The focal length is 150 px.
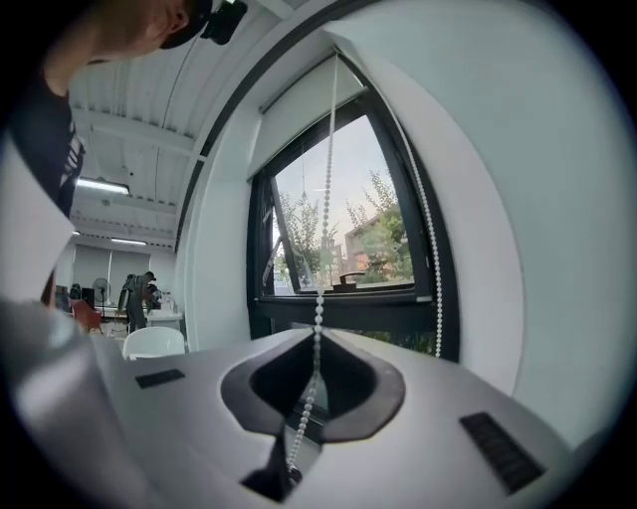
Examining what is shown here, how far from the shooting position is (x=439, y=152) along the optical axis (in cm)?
23.7

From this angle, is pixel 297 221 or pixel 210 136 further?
pixel 210 136

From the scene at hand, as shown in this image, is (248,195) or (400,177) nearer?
(400,177)

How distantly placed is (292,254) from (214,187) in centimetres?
53.3

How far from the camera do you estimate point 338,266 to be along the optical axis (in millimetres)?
654

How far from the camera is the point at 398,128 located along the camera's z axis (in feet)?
0.974

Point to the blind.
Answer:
(299,104)

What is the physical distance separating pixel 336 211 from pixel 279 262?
434 millimetres

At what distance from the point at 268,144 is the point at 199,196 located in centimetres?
112.6

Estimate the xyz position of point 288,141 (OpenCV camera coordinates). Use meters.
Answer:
(-0.156, -0.549, 0.606)

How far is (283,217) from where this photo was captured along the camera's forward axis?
0.830 meters

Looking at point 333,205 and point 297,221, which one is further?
point 297,221

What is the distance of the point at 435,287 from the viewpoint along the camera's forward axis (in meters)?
0.274

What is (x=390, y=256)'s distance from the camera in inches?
20.85

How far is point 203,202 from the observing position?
56.5 centimetres

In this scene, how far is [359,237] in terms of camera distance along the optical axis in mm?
591

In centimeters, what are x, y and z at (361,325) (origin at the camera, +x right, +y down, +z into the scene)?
(11.1, 18.8, 37.5)

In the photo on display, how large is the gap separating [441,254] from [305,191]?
25.77 inches
